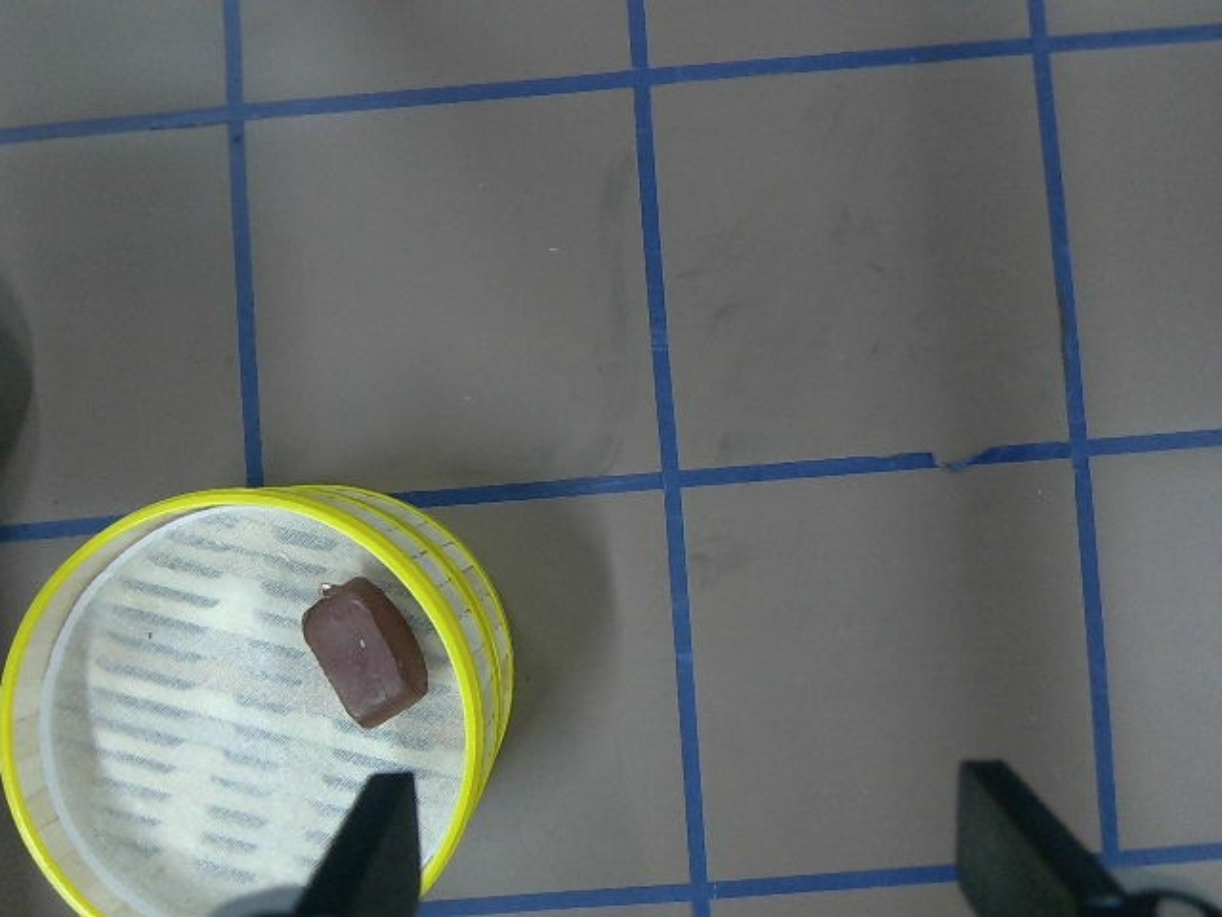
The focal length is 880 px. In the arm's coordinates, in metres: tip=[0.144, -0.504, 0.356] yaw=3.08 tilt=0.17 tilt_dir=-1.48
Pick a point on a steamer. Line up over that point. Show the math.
Steamer: pixel (478, 631)
Where the gripper would land: (655, 604)
Error right in the picture ≈ -0.089 m
Error up in the picture ≈ -0.005 m
Picture right, in the arm's axes = (cos(yaw), sin(yaw)) = (cos(3.08), sin(3.08)) = (-0.998, 0.062)
Picture up, in the arm's axes = (-sin(yaw), cos(yaw)) = (-0.062, -0.998)
Move = error right · picture right + error up · picture up = -0.089 · (-0.998, 0.062) + (-0.005) · (-0.062, -0.998) = (0.089, -0.001) m
Target = tip + move = (0.144, -0.504) + (0.089, -0.001) = (0.233, -0.505) m
Length of the move = √(0.089² + (-0.001)²) = 0.089 m
Already lined up (within 0.02 m)? 0.089 ≥ 0.02, so no
